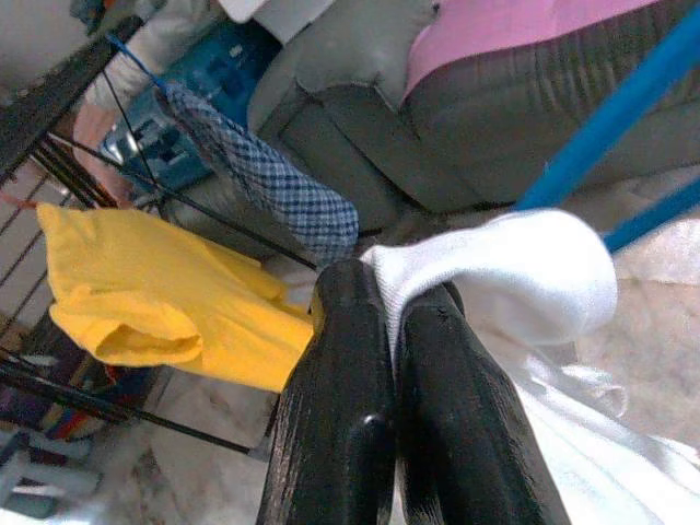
<question>Order point <692, 310> and point <493, 276> by distance to the camera: which is closest?</question>
<answer>point <493, 276></answer>
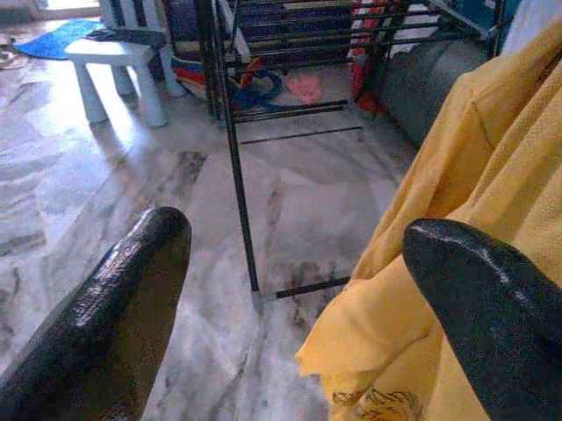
<question>Order point <147, 66> and point <442, 231> by distance to the camera: which is closest?</question>
<answer>point <442, 231></answer>
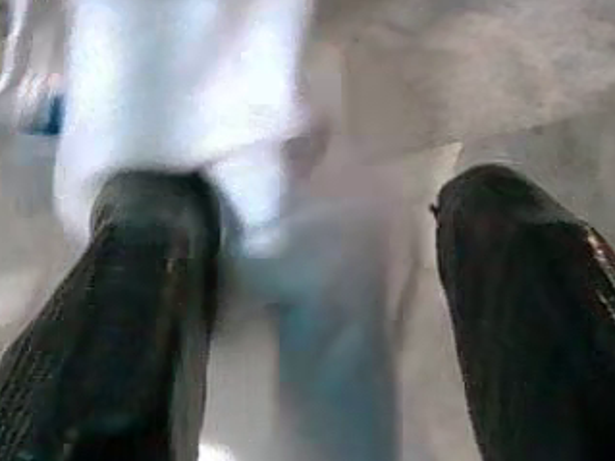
<question>Order point <602, 68> and point <240, 124> by distance to the camera: which is closest?</question>
<answer>point <240, 124></answer>
